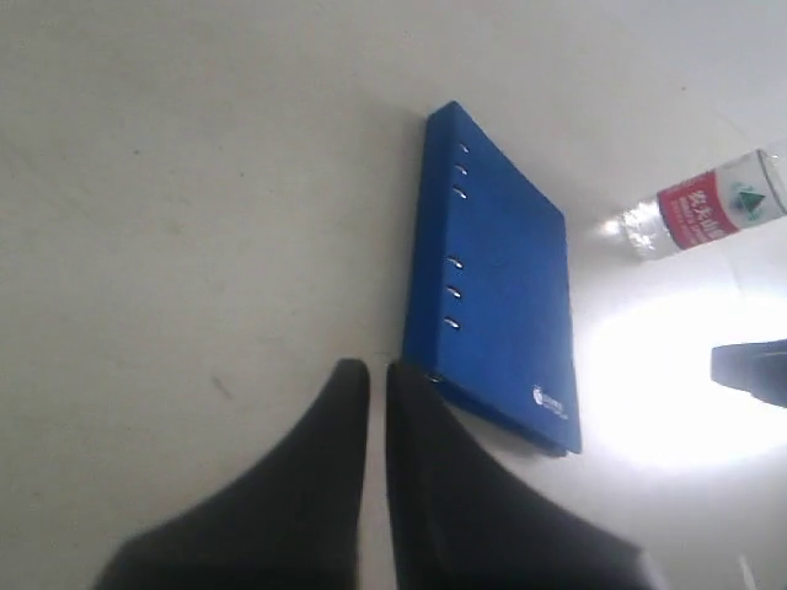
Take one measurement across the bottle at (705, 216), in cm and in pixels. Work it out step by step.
Physical span ≈ 5.8 cm
Edge pixels: (692, 178), (714, 240)
Span in pixels = sqrt((714 - 692)^2 + (240 - 178)^2) = 66 px
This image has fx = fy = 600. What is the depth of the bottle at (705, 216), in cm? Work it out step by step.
Depth = focal length * physical span / span in pixels = 600 * 5.8 / 66 = 52.7 cm
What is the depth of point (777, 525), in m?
0.569
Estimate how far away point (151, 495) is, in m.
0.203
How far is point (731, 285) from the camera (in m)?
0.746
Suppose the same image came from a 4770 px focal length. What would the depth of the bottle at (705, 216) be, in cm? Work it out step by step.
Depth = focal length * physical span / span in pixels = 4770 * 5.8 / 66 = 419.2 cm
